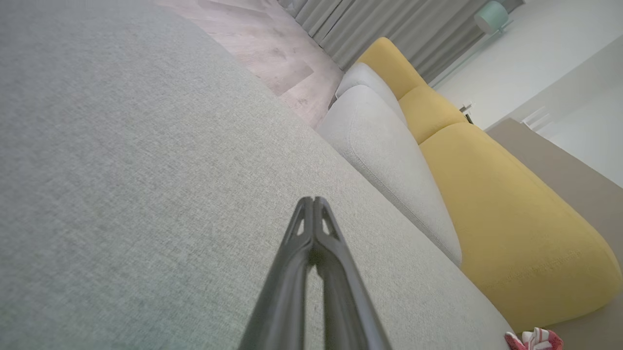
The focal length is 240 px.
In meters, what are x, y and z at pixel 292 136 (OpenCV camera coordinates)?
(-0.024, -0.064, 0.310)

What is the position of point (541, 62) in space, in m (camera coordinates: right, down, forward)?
(1.699, -0.905, 1.654)

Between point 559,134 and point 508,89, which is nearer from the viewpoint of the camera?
point 559,134

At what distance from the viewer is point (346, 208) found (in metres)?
0.288

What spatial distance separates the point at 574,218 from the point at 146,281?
3.330 feet

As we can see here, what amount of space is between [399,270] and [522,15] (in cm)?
363.8

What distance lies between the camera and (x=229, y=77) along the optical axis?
0.981 ft

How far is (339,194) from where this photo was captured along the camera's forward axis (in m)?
0.297

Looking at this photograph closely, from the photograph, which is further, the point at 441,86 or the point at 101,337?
the point at 441,86

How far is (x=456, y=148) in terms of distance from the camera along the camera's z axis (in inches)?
50.10

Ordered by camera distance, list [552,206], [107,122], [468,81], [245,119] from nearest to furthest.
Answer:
[107,122] < [245,119] < [552,206] < [468,81]

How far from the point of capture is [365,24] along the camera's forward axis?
3002 millimetres

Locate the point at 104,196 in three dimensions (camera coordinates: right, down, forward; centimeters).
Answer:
(-11.1, 0.6, 12.5)

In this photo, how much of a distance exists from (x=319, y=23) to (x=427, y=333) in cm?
363.5

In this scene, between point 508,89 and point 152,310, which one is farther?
point 508,89

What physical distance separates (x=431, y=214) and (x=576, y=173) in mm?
903

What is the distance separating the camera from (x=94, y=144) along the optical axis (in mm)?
136

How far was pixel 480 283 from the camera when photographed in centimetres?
71.9

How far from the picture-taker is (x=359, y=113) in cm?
85.7

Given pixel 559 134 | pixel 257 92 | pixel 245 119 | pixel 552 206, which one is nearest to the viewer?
pixel 245 119

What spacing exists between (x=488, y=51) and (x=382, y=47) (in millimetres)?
1168

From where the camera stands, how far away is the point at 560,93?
145.1 centimetres

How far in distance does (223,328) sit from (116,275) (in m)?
0.060
